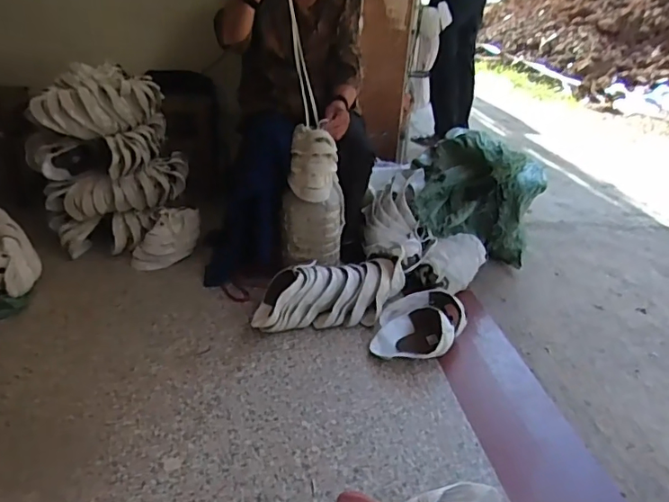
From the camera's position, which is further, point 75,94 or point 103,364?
point 75,94

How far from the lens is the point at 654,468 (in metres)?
1.16

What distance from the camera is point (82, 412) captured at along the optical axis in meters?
1.10

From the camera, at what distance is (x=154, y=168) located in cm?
181.3

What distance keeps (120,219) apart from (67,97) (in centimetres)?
42.4

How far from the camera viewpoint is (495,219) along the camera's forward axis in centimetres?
182.6

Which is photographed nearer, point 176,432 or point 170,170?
point 176,432

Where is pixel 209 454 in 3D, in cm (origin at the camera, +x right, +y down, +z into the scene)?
(-25.6, 41.5, 103.5)

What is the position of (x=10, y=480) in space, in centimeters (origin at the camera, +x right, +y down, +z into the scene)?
(-62.8, 44.6, 95.7)

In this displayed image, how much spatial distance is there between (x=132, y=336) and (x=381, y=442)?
71.2cm

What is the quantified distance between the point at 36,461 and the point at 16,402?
0.20 m

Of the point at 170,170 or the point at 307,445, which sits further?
the point at 170,170

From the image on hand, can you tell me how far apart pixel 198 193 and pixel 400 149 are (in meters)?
1.02

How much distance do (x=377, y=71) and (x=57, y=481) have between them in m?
2.09

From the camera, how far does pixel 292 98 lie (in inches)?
68.95

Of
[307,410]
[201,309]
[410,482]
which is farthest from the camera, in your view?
[201,309]

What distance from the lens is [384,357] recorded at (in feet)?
4.34

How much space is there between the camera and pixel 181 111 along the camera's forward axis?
2.07 metres

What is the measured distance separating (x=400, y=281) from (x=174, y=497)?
2.802ft

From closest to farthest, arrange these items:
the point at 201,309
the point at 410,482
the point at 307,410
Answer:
the point at 410,482, the point at 307,410, the point at 201,309

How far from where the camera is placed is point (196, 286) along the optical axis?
1.59 meters

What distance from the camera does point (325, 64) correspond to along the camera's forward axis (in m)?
1.73

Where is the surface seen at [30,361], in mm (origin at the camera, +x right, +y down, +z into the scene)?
(-770, 279, 1253)
